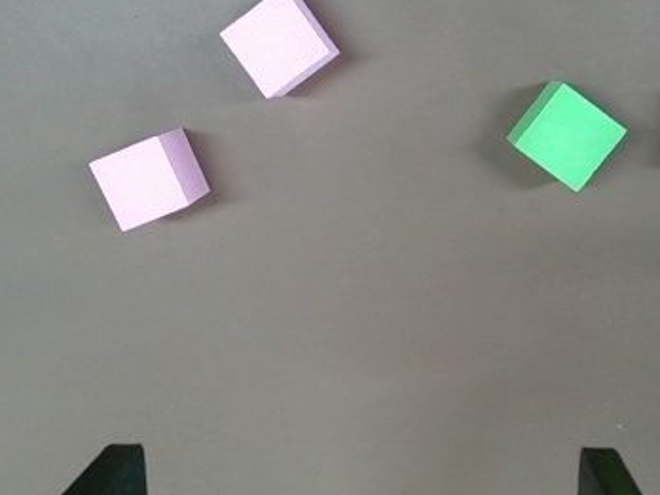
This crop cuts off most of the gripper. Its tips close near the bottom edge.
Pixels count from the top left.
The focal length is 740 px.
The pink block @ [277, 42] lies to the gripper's left.
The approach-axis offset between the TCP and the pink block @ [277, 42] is 40.0cm.
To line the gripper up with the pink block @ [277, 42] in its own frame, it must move 15.5cm up.
